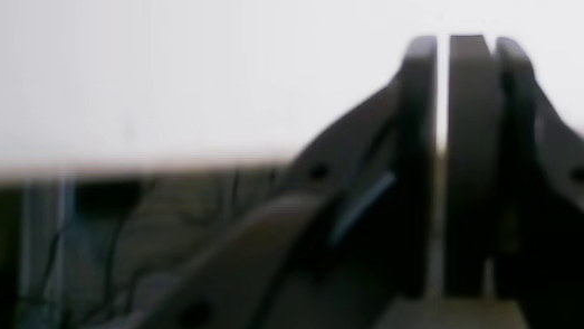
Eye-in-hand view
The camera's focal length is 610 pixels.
dist the point at column 527, row 149 to the point at column 353, row 7? In cm, please.
Approx. 14.0cm.
How far into the scene is the point at column 461, row 131, counting from the camera? In cm, please.
Approx. 9.2cm.
Please tell me the depth of the point at column 333, row 196 as seen from the camera. In cm, please.
Approx. 8.4cm.
Give me the direct distance from the point at column 333, row 196 to the point at column 461, row 131. In cm, please.
Approx. 2.4cm.
Tell me if the point at column 527, row 149 is farther away than the point at column 30, row 152.
No.
Estimate, in the real 3D scene, the distance from the point at column 300, row 87 to the point at column 30, row 152. In cm, please.
Approx. 9.9cm.
Which is further into the scene, the point at column 353, row 7 or the point at column 554, row 190?
The point at column 353, row 7.
